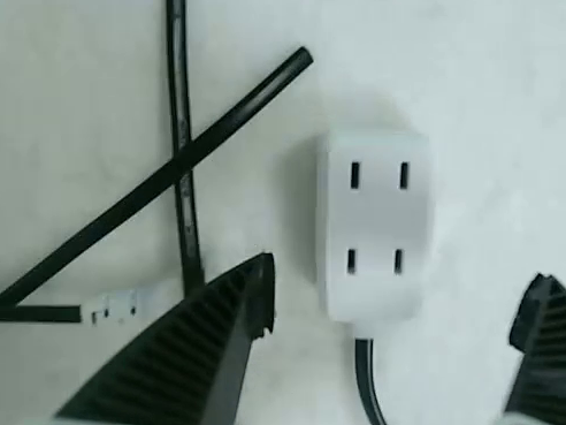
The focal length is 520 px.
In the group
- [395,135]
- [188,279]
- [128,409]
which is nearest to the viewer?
[128,409]

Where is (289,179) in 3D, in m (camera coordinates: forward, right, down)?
(0.148, 0.002, -0.010)

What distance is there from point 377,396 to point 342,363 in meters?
0.016

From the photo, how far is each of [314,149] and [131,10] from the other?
6.1 centimetres

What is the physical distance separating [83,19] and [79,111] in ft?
0.080

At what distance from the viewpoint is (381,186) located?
0.424ft

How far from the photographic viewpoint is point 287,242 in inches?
6.01

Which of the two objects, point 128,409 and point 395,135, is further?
point 395,135

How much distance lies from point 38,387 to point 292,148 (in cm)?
11.0

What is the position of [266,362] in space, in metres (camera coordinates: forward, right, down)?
(0.162, -0.005, 0.046)

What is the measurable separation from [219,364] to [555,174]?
0.350 ft

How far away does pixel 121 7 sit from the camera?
0.140m

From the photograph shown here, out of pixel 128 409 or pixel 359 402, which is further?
pixel 359 402

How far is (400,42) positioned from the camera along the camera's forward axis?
0.453ft

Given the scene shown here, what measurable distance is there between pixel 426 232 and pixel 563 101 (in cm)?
5.3

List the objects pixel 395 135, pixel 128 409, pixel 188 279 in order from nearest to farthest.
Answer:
pixel 128 409 → pixel 395 135 → pixel 188 279

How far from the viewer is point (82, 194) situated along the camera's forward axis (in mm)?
153

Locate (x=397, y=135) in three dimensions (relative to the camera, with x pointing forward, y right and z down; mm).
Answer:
(131, 29, -19)

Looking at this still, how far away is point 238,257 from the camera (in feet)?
0.507

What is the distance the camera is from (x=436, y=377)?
160 mm

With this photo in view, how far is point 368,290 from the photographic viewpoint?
13.7cm

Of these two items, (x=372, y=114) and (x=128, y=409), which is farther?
(x=372, y=114)

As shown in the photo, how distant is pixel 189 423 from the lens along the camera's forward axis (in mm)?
82
